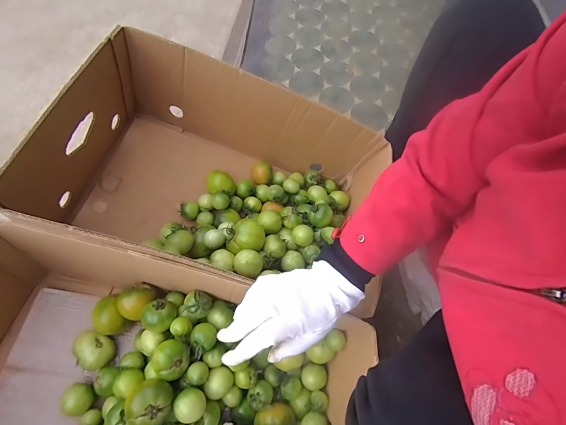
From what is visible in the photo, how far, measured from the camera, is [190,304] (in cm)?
45.7

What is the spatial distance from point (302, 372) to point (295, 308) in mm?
226

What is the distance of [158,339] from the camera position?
467 millimetres

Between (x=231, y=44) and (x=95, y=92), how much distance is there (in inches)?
29.98

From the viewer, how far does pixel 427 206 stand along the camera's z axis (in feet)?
1.098

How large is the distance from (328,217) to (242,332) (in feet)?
0.931

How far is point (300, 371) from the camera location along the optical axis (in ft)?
1.746

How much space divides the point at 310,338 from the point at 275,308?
0.058 meters

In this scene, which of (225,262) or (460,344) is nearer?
(460,344)

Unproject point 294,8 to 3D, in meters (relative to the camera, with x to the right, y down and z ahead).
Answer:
(0.043, -0.748, 1.134)

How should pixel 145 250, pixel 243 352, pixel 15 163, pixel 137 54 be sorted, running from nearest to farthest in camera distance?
pixel 243 352, pixel 145 250, pixel 15 163, pixel 137 54

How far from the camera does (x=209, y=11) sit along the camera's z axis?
4.409 feet

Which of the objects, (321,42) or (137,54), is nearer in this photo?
(137,54)

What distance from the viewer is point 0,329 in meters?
0.468

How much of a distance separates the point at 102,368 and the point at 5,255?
8.45 inches

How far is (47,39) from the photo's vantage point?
39.33 inches

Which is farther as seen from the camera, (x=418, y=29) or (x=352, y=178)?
(x=418, y=29)

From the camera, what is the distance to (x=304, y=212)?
0.611m

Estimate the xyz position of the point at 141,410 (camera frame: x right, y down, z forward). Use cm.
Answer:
(-18.0, 25.2, 39.5)

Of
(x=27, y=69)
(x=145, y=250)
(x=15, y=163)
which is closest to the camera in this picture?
(x=145, y=250)

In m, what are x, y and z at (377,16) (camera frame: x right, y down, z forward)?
(0.336, -0.695, 1.100)

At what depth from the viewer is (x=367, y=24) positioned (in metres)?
1.079

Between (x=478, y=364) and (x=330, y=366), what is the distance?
0.351 meters
